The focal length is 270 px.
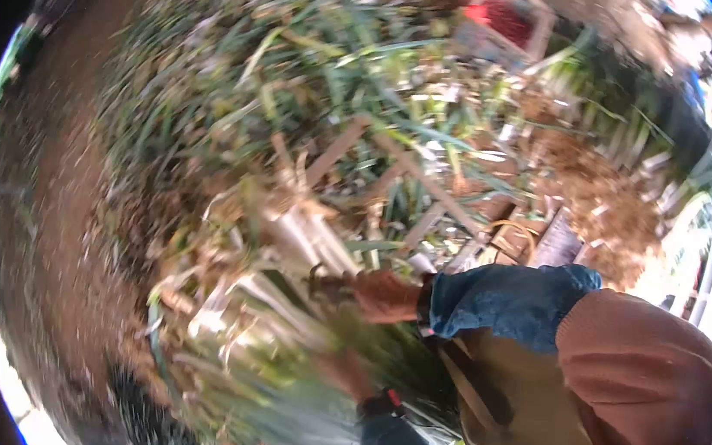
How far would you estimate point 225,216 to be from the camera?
0.573 metres

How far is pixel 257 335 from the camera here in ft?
1.851

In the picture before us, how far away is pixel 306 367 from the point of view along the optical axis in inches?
21.47

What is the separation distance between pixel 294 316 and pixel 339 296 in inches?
6.20

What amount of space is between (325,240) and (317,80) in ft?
2.088

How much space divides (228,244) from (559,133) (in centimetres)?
133.2

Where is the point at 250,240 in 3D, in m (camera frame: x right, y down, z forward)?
(-0.246, 0.041, 0.587)

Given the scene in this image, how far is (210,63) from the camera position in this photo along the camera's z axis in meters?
0.821

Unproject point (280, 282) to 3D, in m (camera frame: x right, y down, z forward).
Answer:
(-0.177, 0.137, 0.592)

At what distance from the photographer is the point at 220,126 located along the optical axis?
0.843 m

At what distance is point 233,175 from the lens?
788mm

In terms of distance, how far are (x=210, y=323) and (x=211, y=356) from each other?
112 mm

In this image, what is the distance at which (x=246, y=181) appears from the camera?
2.085ft

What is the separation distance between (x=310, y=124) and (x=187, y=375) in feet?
3.056

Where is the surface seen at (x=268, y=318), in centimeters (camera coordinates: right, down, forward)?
(-20.6, 22.2, 56.7)

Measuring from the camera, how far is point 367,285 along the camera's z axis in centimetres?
47.3

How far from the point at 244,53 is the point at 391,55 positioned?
59.5cm

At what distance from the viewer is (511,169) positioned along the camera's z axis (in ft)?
3.421
